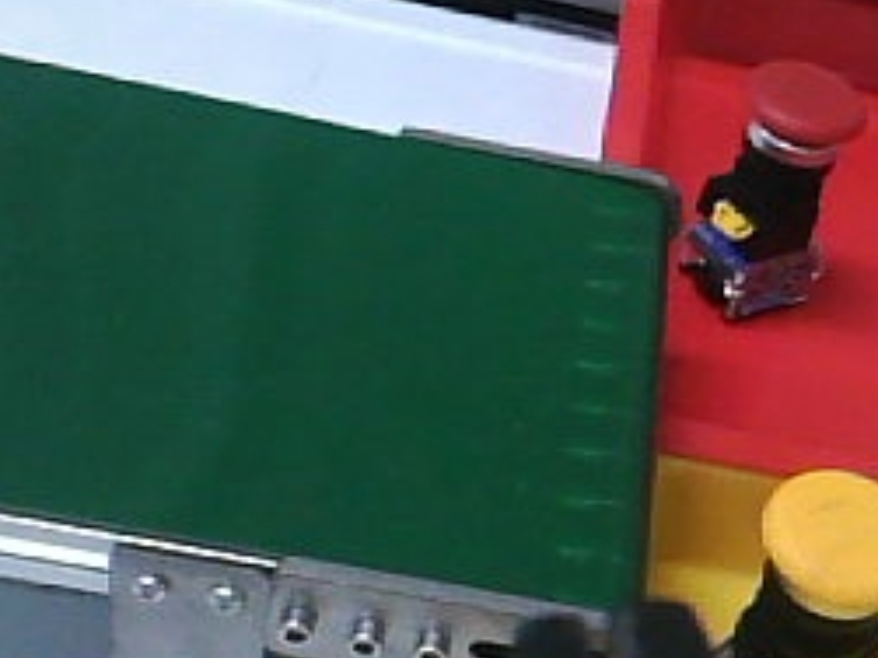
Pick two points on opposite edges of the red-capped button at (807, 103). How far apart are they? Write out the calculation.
True size ≈ 3.4 cm
Edge pixels: (753, 103), (865, 103)
Size in pixels = 865 − 753 = 112 px
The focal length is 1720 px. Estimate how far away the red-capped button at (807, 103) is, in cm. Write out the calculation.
Depth = focal length × true size / size in pixels = 1720 × 3.4 / 112 = 52.2 cm
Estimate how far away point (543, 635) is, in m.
0.108
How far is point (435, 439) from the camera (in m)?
0.388
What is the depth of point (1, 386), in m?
0.376
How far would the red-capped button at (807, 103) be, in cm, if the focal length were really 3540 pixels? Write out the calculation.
Depth = focal length × true size / size in pixels = 3540 × 3.4 / 112 = 107.5 cm
